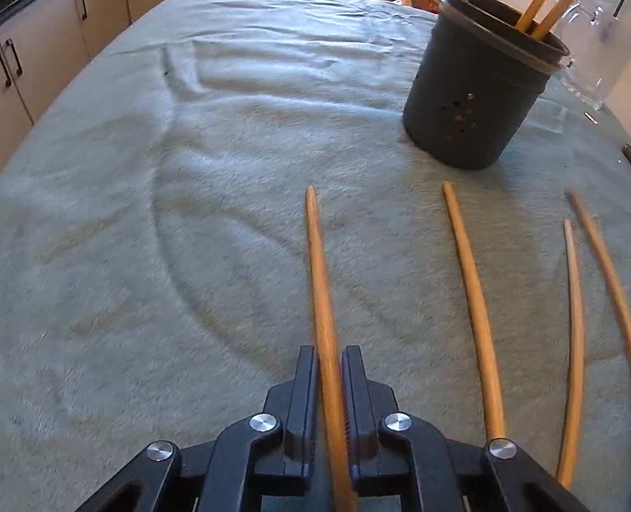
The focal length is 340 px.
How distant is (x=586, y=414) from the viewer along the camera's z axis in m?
0.119

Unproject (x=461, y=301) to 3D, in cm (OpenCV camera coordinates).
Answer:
(6.9, 2.1, 14.8)

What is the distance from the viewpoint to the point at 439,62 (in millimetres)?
157

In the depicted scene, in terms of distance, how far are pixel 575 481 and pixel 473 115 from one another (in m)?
0.205

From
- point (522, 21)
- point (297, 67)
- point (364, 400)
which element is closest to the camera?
point (364, 400)

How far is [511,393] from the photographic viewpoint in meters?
0.126

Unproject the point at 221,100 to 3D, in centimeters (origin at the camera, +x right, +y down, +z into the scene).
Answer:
(-6.5, -10.7, 20.8)

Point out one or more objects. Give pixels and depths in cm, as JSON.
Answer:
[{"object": "desk", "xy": [125, 211], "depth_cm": 15.4}, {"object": "dark perforated pot", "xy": [475, 107], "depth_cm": 15.9}, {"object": "wrinkled pale blue-green cloth", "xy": [278, 85], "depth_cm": 22.3}]

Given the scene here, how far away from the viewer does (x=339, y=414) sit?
11.4cm

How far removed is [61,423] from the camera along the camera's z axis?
97 mm

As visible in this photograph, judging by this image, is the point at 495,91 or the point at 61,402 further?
the point at 495,91

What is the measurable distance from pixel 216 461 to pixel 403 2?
87.0 cm

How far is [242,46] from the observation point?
255 mm

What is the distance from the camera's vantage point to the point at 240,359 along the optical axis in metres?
0.125

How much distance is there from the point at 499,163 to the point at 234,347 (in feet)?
0.684

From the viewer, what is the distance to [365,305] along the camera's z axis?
0.467ft

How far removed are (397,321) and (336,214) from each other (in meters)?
0.060

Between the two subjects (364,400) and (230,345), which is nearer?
(364,400)
